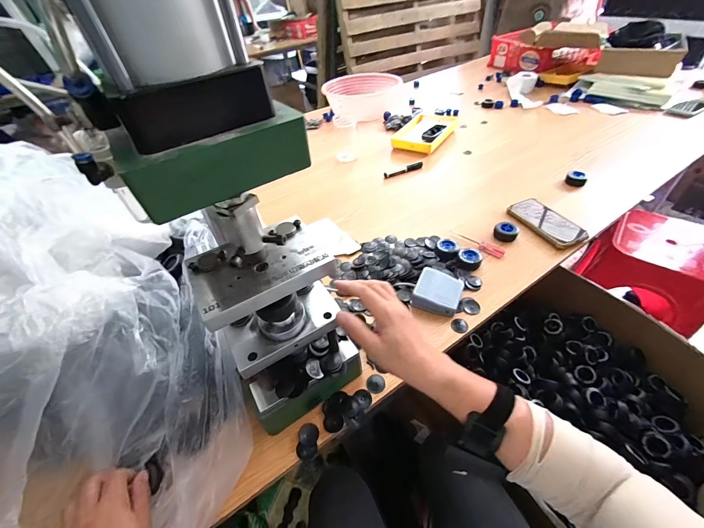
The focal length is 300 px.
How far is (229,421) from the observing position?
1.331 feet

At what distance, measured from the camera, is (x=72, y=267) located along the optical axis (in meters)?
0.472

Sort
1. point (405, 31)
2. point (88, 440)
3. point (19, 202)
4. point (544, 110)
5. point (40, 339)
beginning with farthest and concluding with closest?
point (405, 31), point (544, 110), point (19, 202), point (88, 440), point (40, 339)

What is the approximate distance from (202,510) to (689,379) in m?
1.018

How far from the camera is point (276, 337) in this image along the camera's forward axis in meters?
0.365

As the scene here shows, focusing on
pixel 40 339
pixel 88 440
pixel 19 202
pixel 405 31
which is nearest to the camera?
pixel 40 339

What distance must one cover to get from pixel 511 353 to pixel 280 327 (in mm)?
703

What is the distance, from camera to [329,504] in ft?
1.742

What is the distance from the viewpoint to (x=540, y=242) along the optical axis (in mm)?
702

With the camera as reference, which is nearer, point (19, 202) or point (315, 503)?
point (19, 202)

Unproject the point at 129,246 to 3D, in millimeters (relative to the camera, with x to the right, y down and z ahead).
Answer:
(-364, -28, 497)

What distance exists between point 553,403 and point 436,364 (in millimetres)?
566

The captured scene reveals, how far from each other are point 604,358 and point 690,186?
1.775 m

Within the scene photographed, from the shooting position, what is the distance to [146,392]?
42.4 centimetres

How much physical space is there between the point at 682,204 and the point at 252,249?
2.620 m

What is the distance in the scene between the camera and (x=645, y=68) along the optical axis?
4.080 ft

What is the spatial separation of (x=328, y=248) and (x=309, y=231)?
73 mm

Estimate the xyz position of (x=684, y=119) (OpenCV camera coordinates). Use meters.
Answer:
(1.240, -0.537, 1.130)

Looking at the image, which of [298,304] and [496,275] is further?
[496,275]

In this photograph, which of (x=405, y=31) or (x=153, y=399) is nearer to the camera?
(x=153, y=399)

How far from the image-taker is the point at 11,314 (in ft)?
1.017

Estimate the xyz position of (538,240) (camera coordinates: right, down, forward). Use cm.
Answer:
(43.4, -5.4, 70.7)

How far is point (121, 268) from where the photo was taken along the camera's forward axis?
47.8 cm
